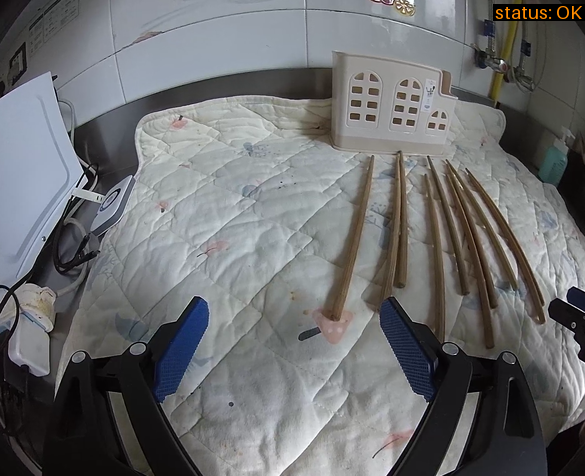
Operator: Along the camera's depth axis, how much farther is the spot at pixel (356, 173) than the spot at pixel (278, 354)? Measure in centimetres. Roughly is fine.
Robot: The spot at pixel (356, 173) is 14 centimetres farther back.
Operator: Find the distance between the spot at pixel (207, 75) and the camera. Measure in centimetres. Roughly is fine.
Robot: 30 centimetres or so.
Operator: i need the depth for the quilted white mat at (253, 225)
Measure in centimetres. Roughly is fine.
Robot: It's roughly 21 centimetres from the lens.
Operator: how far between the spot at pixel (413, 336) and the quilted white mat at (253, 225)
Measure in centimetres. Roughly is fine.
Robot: Roughly 17 centimetres.
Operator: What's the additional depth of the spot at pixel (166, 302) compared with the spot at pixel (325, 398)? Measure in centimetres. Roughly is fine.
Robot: Approximately 5 centimetres.
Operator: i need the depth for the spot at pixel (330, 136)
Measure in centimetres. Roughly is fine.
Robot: 35 centimetres or so.
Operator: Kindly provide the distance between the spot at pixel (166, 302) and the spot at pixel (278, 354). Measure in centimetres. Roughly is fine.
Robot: About 9 centimetres apart.
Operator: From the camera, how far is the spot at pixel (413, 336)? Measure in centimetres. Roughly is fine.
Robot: Roughly 7 centimetres.
